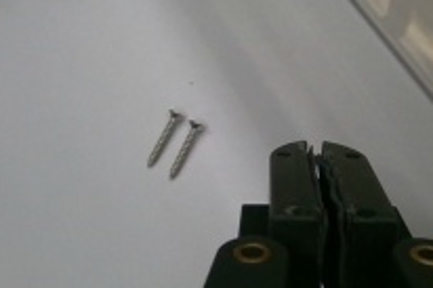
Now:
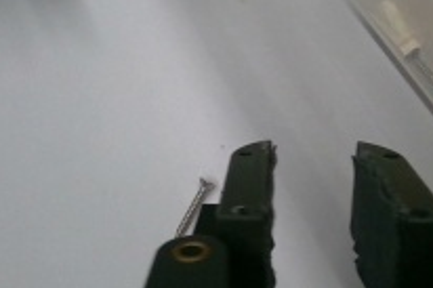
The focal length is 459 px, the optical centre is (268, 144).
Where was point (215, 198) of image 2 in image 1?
[184, 127]
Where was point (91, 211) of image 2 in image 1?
[70, 143]
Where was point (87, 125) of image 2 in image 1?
[64, 67]
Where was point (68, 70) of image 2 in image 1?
[45, 18]
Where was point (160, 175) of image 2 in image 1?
[134, 109]
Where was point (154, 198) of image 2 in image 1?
[128, 129]
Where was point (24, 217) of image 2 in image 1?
[8, 151]
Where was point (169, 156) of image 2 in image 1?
[141, 92]
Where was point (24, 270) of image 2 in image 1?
[9, 197]
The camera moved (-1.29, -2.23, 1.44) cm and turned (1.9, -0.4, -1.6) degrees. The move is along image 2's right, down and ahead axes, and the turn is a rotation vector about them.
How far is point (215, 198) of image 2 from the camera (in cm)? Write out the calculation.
Same point in image 1: (184, 127)
Lens distortion: small
With the camera's turn undone = (184, 127) rotated by (-1.9, 0.4, 1.6) degrees = (188, 140)
Disparity in y = 140 − 198 = -58 px
Pixels from centre = 140 − 144 = -4 px
Depth = (focal length × move down − pixels from centre × move ahead) / disparity = (459 × (-2.23) − (-4) × 1.44) / (-58) = (-1023.57 − (-5.76)) / (-58) = -1017.81 / (-58) = 17.5 cm
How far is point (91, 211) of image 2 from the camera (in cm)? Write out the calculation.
Same point in image 1: (70, 143)
Lens distortion: small
With the camera's turn undone = (70, 143) rotated by (-1.9, 0.4, 1.6) degrees = (74, 153)
Disparity in y = 153 − 211 = -58 px
Pixels from centre = 153 − 144 = 9 px
Depth = (focal length × move down − pixels from centre × move ahead) / disparity = (459 × (-2.23) − 9 × 1.44) / (-58) = (-1023.57 − 12.96) / (-58) = -1036.53 / (-58) = 17.9 cm
